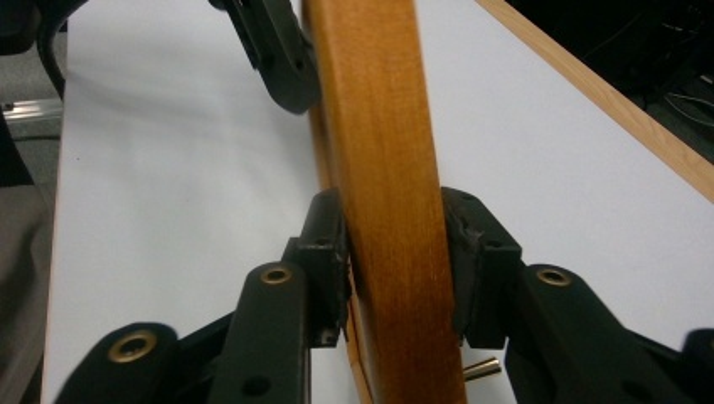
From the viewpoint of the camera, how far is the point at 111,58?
35.3cm

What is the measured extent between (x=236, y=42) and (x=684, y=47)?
177.0cm

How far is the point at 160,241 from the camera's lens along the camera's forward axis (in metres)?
0.239

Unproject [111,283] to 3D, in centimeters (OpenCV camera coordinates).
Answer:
(-14.7, 4.9, 21.8)

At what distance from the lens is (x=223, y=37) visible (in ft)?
1.297

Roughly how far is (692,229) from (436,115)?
0.234 m

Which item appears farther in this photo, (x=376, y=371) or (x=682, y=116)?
(x=682, y=116)

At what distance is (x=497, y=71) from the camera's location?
0.416 metres

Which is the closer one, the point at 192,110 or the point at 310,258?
the point at 310,258

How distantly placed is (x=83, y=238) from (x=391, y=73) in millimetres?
245

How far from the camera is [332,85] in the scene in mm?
80

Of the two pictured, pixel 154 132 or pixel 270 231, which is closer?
pixel 270 231

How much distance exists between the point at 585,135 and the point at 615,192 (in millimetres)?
74

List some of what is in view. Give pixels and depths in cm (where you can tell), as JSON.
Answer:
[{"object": "slat", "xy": [371, 101], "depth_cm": 8.1}, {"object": "small brass pin", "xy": [482, 367]}]

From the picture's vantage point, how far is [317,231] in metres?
0.081

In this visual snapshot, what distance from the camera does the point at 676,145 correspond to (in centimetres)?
40.5

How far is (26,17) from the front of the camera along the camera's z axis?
1.144ft

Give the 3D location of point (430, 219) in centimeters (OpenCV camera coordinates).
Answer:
(1.7, 0.4, 8.4)
